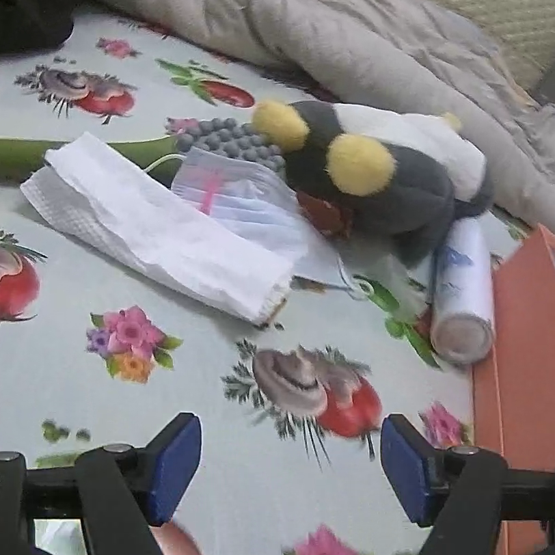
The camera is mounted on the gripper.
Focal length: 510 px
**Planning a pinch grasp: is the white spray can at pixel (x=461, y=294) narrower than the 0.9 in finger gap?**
no

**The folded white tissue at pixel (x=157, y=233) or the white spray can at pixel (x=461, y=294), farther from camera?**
the white spray can

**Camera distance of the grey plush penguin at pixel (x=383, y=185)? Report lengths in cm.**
40.5 cm

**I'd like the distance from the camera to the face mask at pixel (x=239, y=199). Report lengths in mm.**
397 mm

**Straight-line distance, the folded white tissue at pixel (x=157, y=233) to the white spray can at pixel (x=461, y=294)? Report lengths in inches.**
10.6 in

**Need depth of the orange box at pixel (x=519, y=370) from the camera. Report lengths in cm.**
39.4 cm

